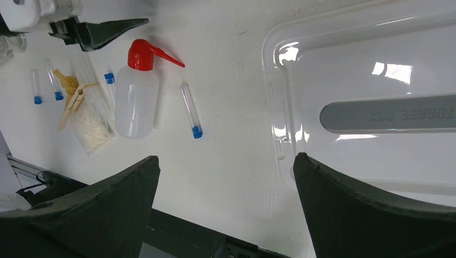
In image terms, is the needed movement of the red nozzle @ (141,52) to the left or to the right to align it with the gripper?
right
Quick check: if the gripper pushes 17 inches straight ahead, do the fingertips go beyond the red nozzle? (yes/no)
yes
Which lateral direction increases the gripper's distance from the bottle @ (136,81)?
right
